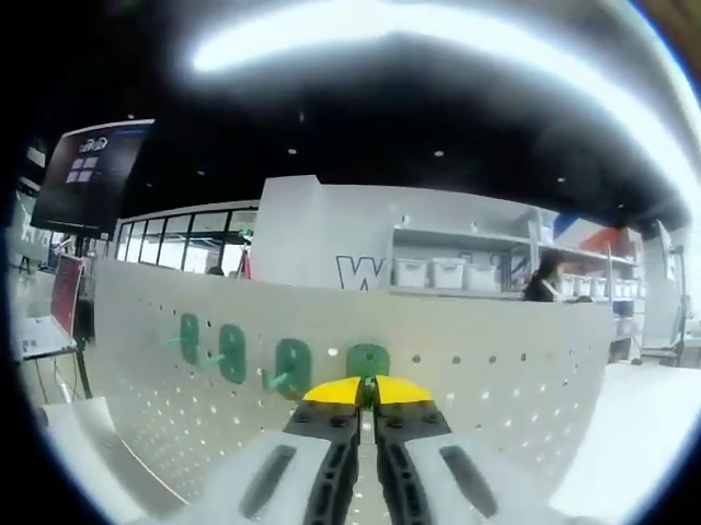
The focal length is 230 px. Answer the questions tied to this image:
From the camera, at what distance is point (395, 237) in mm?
2282

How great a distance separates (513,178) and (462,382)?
3.083 metres

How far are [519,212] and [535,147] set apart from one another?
42.10 inches

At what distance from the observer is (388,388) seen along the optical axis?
0.305ft

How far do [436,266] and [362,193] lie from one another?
140.0 cm

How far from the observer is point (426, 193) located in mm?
2731

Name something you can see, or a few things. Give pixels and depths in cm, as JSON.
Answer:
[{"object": "white perforated mounting plate", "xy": [494, 384], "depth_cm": 12.1}]

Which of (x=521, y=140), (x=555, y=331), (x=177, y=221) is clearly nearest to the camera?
(x=555, y=331)

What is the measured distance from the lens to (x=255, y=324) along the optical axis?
0.467 ft

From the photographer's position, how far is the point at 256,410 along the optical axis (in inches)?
5.25

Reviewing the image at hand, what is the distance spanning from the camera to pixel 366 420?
0.129 m

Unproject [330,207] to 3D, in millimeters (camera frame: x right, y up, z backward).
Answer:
(-426, 761, -2788)

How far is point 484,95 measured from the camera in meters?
1.361

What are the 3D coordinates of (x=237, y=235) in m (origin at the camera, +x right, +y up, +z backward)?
(-2.185, 0.565, -3.524)

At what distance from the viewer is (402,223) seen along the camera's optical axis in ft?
6.887

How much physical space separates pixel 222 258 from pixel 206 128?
7.548ft

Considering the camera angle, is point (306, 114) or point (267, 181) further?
point (267, 181)

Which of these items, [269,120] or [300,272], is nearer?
[269,120]
